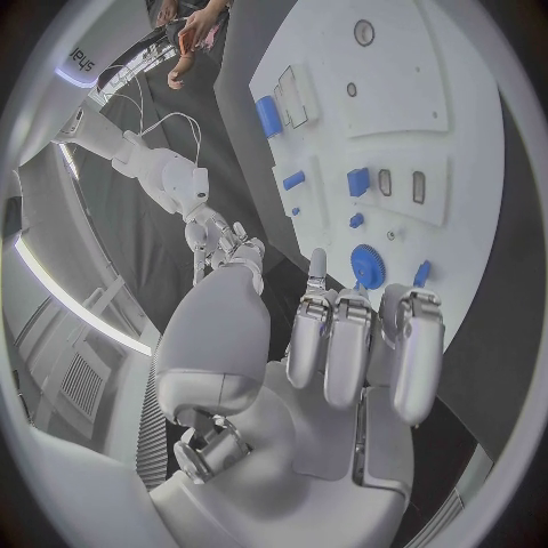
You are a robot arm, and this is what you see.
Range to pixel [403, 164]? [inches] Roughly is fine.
4 in.

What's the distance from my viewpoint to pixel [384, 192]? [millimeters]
About 134 mm from the camera.

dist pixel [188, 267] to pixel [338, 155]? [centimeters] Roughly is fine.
Around 127 cm.

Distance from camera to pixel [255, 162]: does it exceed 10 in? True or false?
true

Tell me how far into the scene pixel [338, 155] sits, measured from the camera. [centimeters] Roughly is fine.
The camera is 18 cm from pixel [338, 155].

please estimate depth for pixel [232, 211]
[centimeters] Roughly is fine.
The depth is 125 cm.

